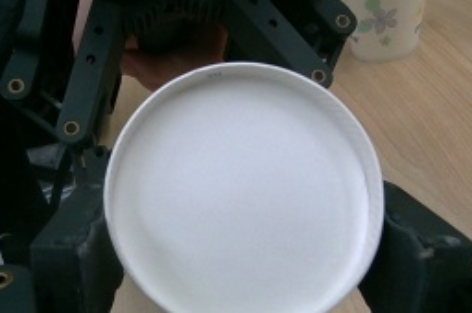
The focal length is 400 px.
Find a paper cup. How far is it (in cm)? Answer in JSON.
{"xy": [242, 194], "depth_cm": 7.7}
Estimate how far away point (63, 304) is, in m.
0.07
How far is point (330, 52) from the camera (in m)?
0.15
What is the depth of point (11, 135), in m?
0.40
